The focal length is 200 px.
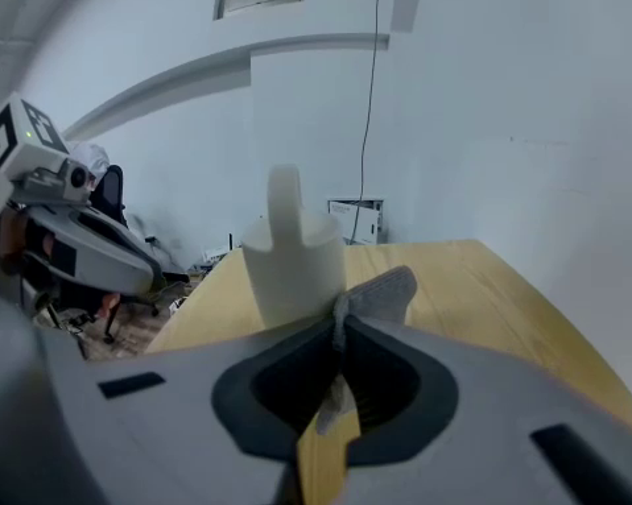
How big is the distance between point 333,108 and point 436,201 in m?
0.624

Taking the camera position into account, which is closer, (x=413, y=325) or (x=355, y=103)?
(x=413, y=325)

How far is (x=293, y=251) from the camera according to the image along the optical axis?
0.295 feet

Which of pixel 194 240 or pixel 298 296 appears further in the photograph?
pixel 194 240

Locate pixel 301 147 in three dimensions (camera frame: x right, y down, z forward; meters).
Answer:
(-0.080, -0.509, 0.881)

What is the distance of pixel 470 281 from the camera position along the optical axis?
29.0 centimetres

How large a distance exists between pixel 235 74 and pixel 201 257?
42.67 inches

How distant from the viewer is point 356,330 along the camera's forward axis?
9.1cm

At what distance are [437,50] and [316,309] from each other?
2.658ft

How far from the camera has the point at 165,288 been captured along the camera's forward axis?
5.055 ft

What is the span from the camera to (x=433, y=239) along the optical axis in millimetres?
659

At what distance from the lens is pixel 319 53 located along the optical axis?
63.5 cm

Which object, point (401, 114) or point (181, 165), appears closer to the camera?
point (401, 114)

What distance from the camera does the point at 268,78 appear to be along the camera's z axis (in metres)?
0.723

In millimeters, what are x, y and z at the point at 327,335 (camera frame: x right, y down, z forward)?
(5, 42, 98)

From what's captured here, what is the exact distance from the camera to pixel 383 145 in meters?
0.822

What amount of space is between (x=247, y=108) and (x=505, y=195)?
117.9cm

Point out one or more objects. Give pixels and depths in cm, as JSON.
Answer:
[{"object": "cloth", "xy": [381, 293], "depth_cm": 12.2}]
